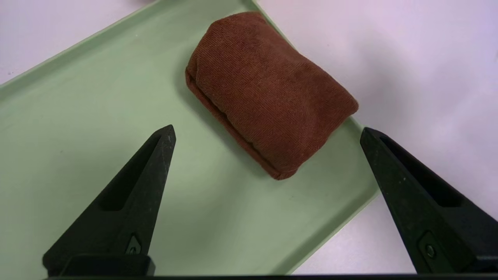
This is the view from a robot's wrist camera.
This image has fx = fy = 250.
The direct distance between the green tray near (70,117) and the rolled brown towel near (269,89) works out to 18 cm.
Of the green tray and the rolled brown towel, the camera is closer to the rolled brown towel.
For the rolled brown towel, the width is 8 cm.
